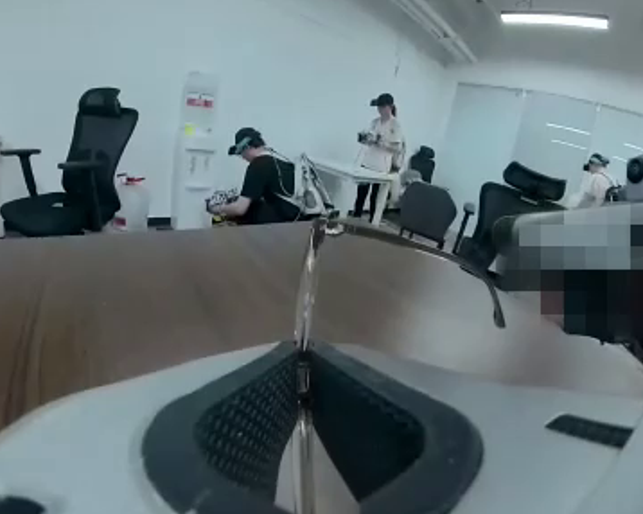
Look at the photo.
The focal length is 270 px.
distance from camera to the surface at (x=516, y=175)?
1.214 meters
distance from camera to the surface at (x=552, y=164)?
2.966 meters
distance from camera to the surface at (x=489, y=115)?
3.446 meters
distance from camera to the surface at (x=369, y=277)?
0.543 meters
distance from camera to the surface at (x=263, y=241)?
0.580 meters
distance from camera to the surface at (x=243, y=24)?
1.689 meters
